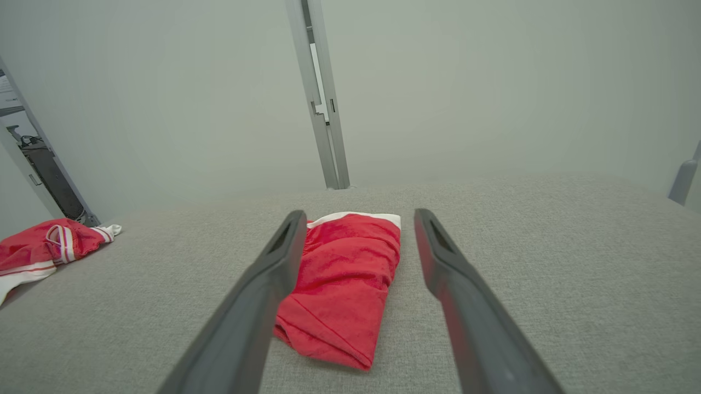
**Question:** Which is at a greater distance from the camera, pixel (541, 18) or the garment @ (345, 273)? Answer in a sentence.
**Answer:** Between pixel (541, 18) and the garment @ (345, 273), the one lying at greater depth is pixel (541, 18).

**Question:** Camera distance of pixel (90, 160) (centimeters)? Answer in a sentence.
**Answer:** Along the camera's viewing axis, pixel (90, 160) is 91.2 cm out.

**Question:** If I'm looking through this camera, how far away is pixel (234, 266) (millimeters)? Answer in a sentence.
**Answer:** Measured from the camera, pixel (234, 266) is 338 mm away.

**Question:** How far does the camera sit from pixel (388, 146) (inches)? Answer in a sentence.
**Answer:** Relative to the camera, pixel (388, 146) sits at a depth of 30.2 in.

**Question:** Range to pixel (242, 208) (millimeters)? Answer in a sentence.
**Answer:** The depth of pixel (242, 208) is 496 mm.

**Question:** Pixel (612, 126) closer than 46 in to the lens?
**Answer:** Yes

